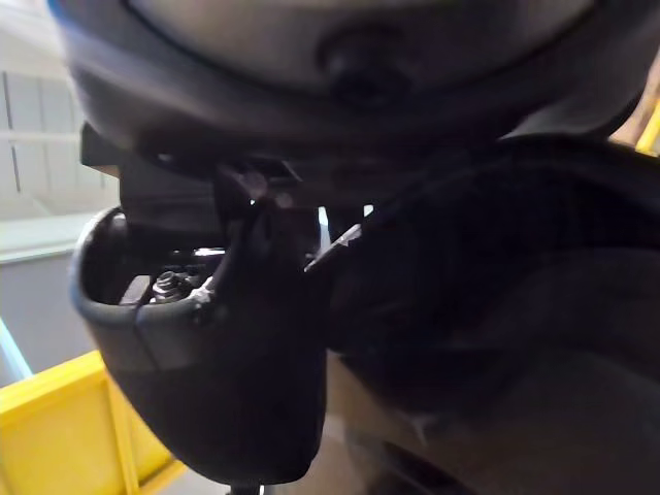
- Find the distance between pixel (463, 96) and the camera. (in m) Leave out the unit.
= 0.053
- Would you say pixel (595, 323) sits under 0.059 m away from the camera?
= No
- Distance of pixel (502, 300) from the lens, in m? Leave out the unit.
= 0.084
- Pixel (513, 288) — depth, in m? Leave out the unit.
= 0.081
- Depth of pixel (273, 342) from the viewer, in m? Leave out the unit.
= 0.064
- How far away from the viewer does pixel (528, 180) sit, in m? Leave out the unit.
= 0.075
- Check whether the distance from the camera to pixel (106, 258) is below 0.2 m.
= Yes
